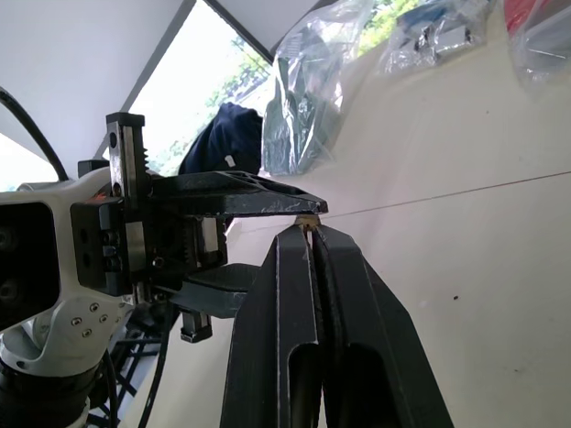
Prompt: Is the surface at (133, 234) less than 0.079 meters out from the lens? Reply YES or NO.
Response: NO

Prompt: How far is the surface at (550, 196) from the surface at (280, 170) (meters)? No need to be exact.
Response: 0.38 meters

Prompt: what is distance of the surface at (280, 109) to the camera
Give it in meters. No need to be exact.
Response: 0.54 meters

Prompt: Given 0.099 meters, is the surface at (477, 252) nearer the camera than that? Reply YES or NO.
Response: NO

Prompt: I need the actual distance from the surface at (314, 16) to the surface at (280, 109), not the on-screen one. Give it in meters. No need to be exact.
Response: 0.15 meters

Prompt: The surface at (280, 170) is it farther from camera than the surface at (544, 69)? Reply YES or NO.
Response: YES

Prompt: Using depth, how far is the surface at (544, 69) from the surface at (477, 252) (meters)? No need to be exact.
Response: 0.16 meters

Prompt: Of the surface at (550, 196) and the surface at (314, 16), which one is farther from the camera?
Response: The surface at (314, 16)

